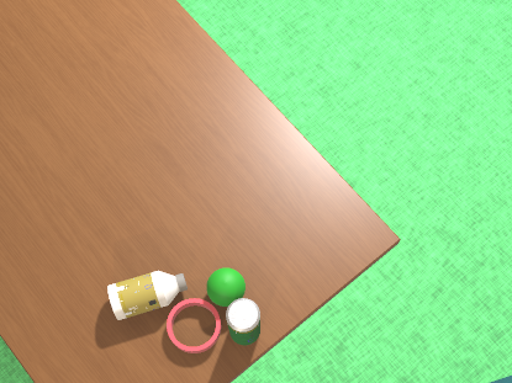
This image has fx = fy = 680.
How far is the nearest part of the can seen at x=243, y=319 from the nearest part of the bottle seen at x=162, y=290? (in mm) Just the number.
91
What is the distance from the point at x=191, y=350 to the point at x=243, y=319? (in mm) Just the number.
145
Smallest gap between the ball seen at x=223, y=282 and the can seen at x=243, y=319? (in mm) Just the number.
16
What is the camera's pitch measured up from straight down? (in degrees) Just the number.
22
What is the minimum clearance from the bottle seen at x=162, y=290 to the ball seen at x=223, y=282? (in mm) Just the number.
33
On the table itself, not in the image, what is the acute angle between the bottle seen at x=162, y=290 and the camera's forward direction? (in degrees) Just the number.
74
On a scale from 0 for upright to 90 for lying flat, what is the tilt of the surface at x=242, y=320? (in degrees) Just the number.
90
